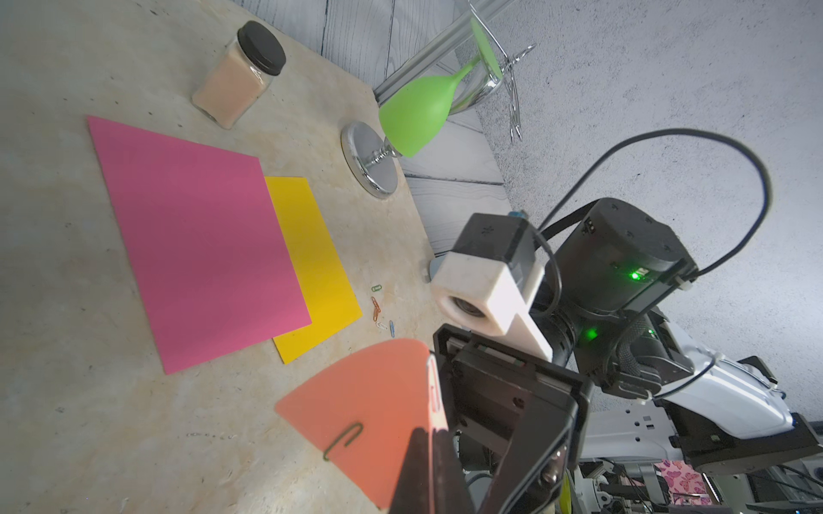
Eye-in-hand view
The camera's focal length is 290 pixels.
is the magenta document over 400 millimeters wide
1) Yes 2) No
2
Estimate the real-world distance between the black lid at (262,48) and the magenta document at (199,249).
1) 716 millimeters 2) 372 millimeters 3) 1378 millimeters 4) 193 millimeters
4
